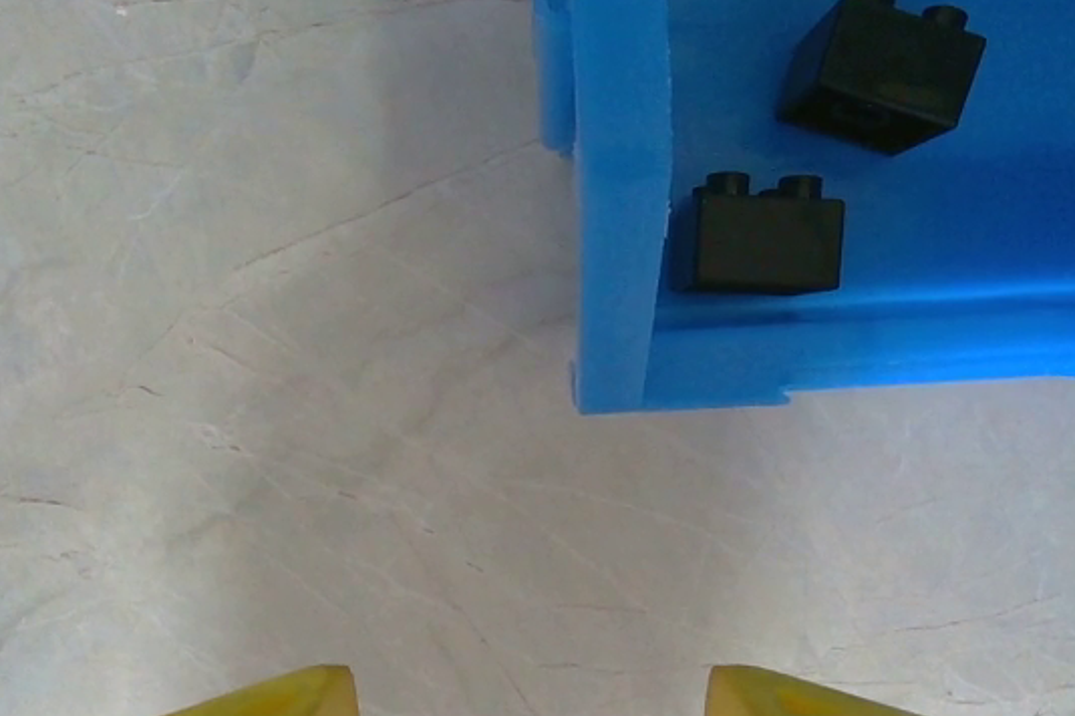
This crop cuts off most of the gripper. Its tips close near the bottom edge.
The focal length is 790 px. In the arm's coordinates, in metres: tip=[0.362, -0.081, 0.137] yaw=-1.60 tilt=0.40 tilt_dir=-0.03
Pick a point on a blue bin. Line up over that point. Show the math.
Blue bin: at (1011, 248)
Spot straight below the gripper: (525, 517)
Offset right in the picture ≈ 0.123 m
Offset up in the picture ≈ 0.070 m
Picture right, in the arm's axes = (cos(yaw), sin(yaw)) = (cos(-1.60), sin(-1.60)) = (-0.029, -1.000)
Picture up, in the arm's axes = (-sin(yaw), cos(yaw)) = (1.000, -0.029)
Move = offset right · picture right + offset up · picture up = 0.123 · (-0.029, -1.000) + 0.070 · (1.000, -0.029) = (0.066, -0.125) m
Target = tip + move = (0.362, -0.081) + (0.066, -0.125) = (0.428, -0.206) m
Distance to move = √(0.066² + (-0.125)²) = 0.141 m
Already lined up (within 0.02 m)? 0.141 ≥ 0.02, so no
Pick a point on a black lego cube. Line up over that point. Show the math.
Black lego cube: at (882, 75)
Spot straight below the gripper: (525, 517)
Offset right in the picture ≈ 0.075 m
Offset up in the picture ≈ 0.101 m
Picture right, in the arm's axes = (cos(yaw), sin(yaw)) = (cos(-1.60), sin(-1.60)) = (-0.029, -1.000)
Picture up, in the arm's axes = (-sin(yaw), cos(yaw)) = (1.000, -0.029)
Move = offset right · picture right + offset up · picture up = 0.075 · (-0.029, -1.000) + 0.101 · (1.000, -0.029) = (0.099, -0.078) m
Target = tip + move = (0.362, -0.081) + (0.099, -0.078) = (0.461, -0.159) m
Distance to move = √(0.099² + (-0.078)²) = 0.126 m
Already lined up (within 0.02 m)? 0.126 ≥ 0.02, so no
